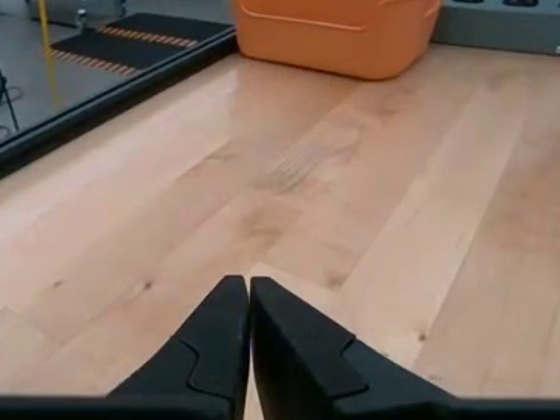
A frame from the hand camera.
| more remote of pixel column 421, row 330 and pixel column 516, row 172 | Pixel column 516, row 172. |
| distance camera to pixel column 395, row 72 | 488 mm. |
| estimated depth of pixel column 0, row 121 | 2303 mm. |
